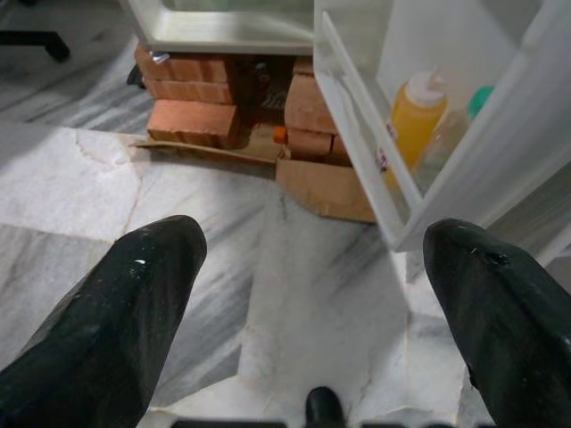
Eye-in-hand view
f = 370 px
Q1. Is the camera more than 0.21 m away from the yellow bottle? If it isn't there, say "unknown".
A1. Yes.

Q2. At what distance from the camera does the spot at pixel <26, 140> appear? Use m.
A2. 0.971 m.

